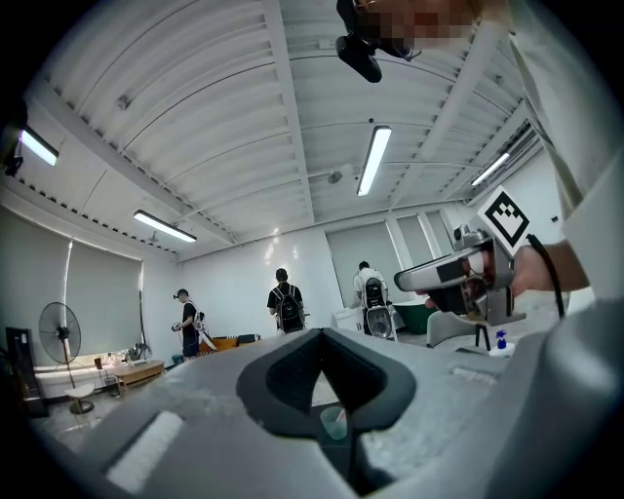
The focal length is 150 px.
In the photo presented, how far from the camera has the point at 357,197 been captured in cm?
269.0

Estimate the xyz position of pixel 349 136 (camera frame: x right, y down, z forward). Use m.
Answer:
(0.425, -1.324, 1.432)

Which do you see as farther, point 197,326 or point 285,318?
point 197,326

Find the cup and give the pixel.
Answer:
(333,420)

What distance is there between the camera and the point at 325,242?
3072 mm

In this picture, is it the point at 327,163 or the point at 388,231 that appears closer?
the point at 327,163

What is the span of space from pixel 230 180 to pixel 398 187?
2.884 m

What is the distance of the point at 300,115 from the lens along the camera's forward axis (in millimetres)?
1122

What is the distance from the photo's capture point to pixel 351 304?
9.278 feet

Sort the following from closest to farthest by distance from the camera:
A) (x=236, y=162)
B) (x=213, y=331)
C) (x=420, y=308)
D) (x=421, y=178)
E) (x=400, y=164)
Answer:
(x=236, y=162) < (x=400, y=164) < (x=420, y=308) < (x=421, y=178) < (x=213, y=331)

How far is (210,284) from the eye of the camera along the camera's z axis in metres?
3.003

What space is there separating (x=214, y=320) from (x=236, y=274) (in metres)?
1.217

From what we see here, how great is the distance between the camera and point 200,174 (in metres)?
1.431

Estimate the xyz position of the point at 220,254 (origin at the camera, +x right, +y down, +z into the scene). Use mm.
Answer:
(-2175, 95, 3154)

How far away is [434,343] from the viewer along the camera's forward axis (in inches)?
33.18

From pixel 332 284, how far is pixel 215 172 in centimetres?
266.4

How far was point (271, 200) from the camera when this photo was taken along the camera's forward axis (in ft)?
7.478

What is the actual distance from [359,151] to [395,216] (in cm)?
200.5
